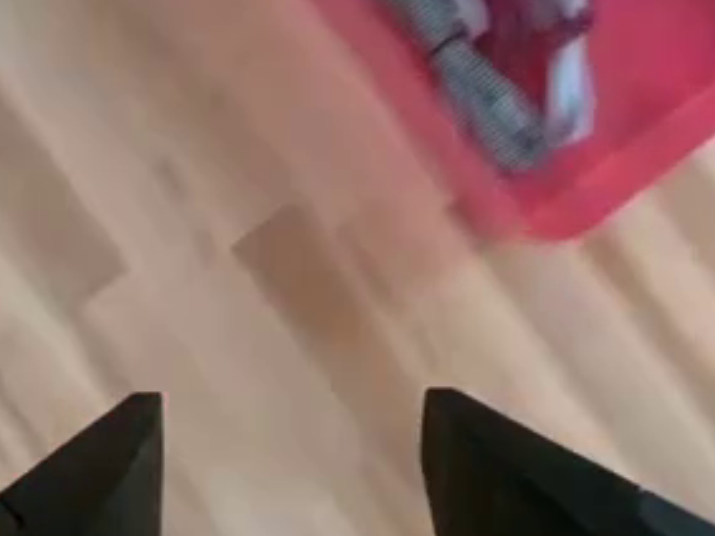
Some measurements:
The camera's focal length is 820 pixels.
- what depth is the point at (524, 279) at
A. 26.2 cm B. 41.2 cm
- B
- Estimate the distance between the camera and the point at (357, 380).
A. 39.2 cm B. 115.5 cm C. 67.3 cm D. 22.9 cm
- A
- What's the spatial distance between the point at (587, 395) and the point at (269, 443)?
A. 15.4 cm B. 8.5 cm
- A
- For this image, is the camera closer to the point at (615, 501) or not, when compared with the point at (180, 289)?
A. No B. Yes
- B
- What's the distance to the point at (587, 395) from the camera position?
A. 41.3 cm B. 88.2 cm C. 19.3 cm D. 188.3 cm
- A
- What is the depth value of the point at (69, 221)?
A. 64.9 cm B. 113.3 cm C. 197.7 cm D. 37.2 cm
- D
